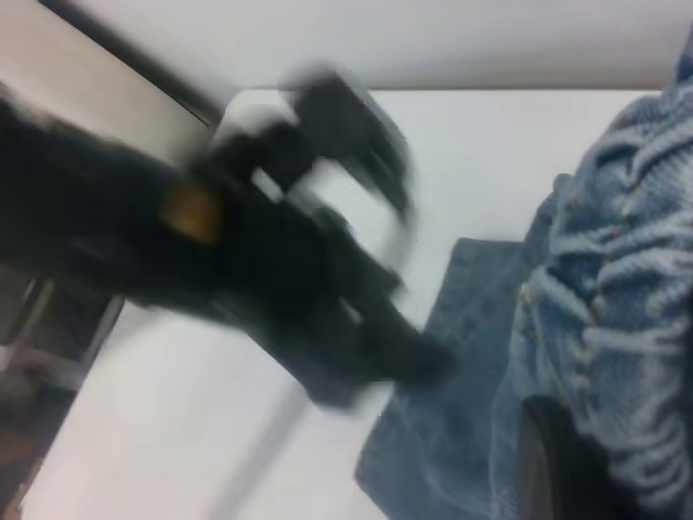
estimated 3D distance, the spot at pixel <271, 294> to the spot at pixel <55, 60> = 654 millimetres.
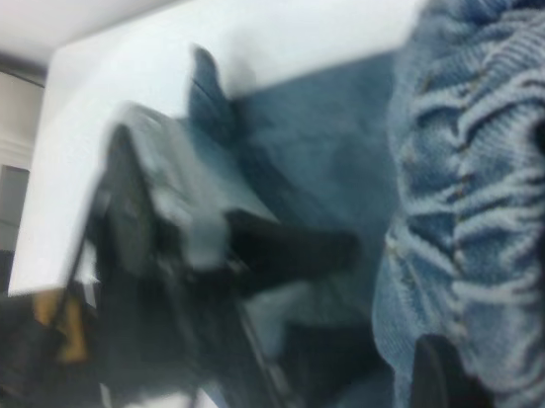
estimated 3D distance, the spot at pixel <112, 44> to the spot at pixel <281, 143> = 369 millimetres.
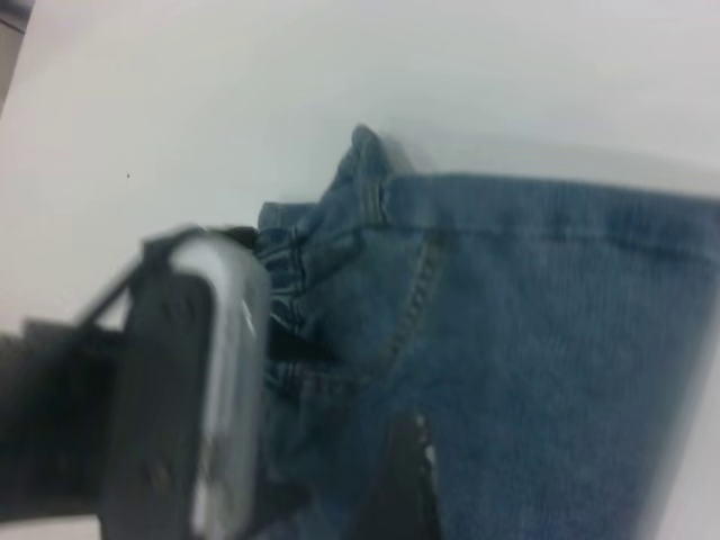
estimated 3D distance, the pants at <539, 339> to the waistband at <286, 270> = 154 millimetres.
